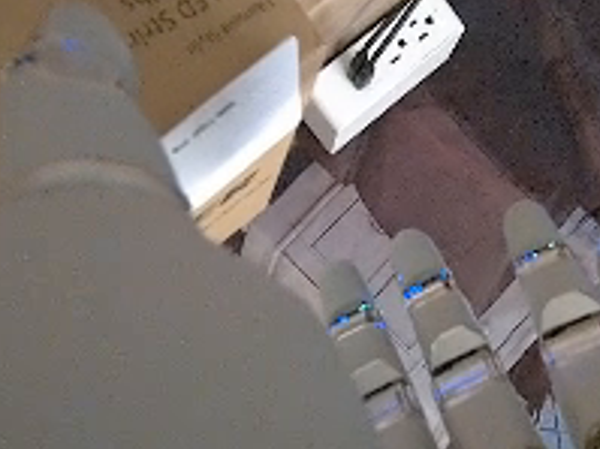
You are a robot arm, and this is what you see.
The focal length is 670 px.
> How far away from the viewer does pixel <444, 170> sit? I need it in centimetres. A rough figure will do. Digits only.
61
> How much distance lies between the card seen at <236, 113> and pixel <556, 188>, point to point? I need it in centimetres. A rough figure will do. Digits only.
48
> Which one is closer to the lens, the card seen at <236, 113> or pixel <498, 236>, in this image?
card seen at <236, 113>
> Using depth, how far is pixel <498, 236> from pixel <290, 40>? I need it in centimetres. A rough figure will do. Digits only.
45
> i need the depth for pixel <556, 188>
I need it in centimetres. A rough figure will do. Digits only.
61
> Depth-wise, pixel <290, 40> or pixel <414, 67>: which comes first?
pixel <290, 40>
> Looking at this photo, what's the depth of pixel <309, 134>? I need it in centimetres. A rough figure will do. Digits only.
61
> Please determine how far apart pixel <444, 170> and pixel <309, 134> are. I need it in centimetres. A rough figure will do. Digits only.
13
